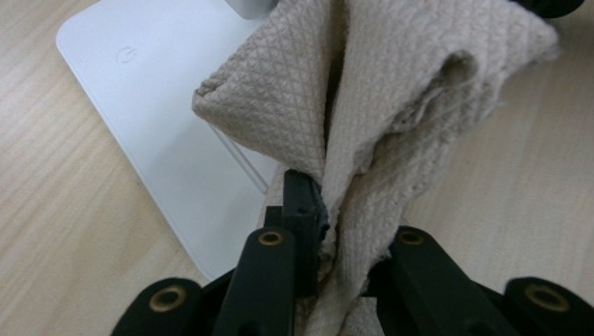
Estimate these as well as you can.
* **distant one of the spot at (x=486, y=101), the spot at (x=583, y=150):** the spot at (x=583, y=150)
* **nearer the camera, the spot at (x=303, y=30) or the spot at (x=227, y=28):** the spot at (x=303, y=30)
* **the cloth near (x=391, y=105) camera distance:** 5.8 cm
* **distance from the cloth near (x=391, y=105) to the spot at (x=203, y=154):** 10.0 cm
* **dist the spot at (x=227, y=28) to the spot at (x=486, y=101):** 13.8 cm
